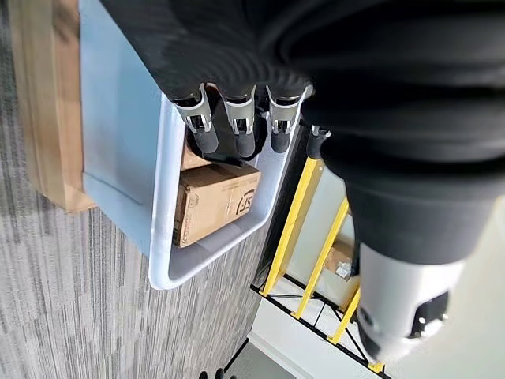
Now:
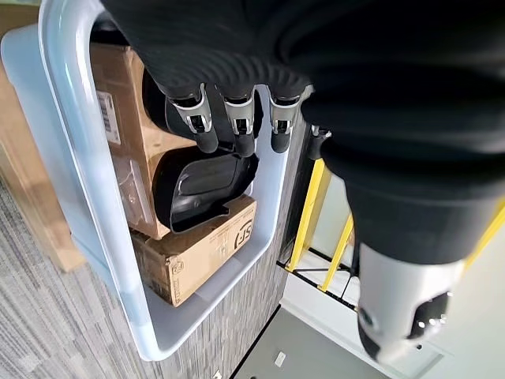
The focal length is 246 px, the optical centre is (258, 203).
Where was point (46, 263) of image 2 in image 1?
[35, 215]
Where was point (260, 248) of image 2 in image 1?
[256, 222]
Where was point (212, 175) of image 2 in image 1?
hidden
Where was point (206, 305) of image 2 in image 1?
[207, 254]
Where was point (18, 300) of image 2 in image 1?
out of view
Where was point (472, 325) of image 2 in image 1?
[437, 360]
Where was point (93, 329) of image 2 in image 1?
[59, 311]
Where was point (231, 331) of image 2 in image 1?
[196, 358]
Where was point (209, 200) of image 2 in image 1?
[227, 149]
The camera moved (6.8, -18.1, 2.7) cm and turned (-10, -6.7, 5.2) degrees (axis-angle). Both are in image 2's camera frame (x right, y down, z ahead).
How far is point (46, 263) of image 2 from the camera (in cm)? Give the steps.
Match in image 1: (35, 215)
Lens distortion: small
Corrected for the turn = (35, 215) rotated by (10, 6.7, -5.2) degrees = (82, 190)
Parallax in y = 190 - 263 = -73 px
Pixels from centre = 190 - 203 = -13 px
Depth = (focal length · move down - pixels from centre · move ahead) / parallax = (246 · (-18.1) - (-13) · 2.7) / (-73) = (-4452.6 - (-35.1)) / (-73) = -4417.5 / (-73) = 60.5 cm
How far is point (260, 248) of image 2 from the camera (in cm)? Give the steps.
Match in image 1: (256, 222)
Lens distortion: small
Corrected for the turn = (256, 222) rotated by (10, 6.7, -5.2) degrees = (285, 178)
Parallax in y = 178 - 248 = -70 px
Pixels from centre = 178 - 203 = -25 px
Depth = (focal length · move down - pixels from centre · move ahead) / parallax = (246 · (-18.1) - (-25) · 2.7) / (-70) = (-4452.6 - (-67.5)) / (-70) = -4385.1 / (-70) = 62.6 cm
